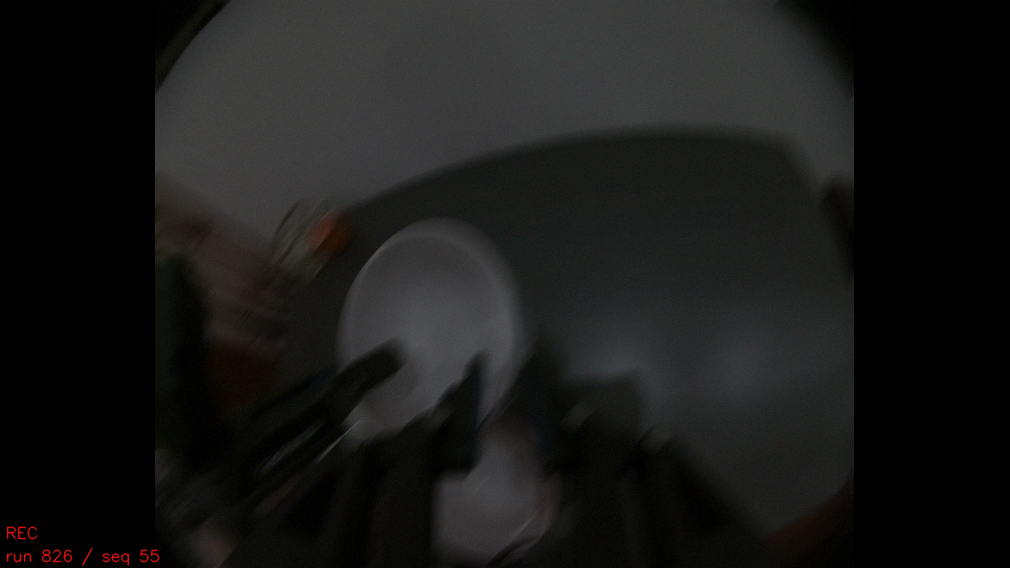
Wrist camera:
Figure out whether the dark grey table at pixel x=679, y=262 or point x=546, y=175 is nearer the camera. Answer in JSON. {"result": "dark grey table at pixel x=679, y=262"}
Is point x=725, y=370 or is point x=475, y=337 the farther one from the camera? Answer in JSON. {"result": "point x=725, y=370"}
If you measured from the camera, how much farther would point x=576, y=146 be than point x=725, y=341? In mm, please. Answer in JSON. {"result_mm": 146}
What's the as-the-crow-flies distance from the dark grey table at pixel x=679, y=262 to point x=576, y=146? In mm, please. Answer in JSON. {"result_mm": 225}
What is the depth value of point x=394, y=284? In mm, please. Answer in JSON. {"result_mm": 151}
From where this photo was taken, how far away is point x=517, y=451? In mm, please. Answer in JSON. {"result_mm": 176}
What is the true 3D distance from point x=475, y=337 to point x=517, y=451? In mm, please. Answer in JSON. {"result_mm": 98}
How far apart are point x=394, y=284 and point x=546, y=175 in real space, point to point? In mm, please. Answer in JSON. {"result_mm": 278}
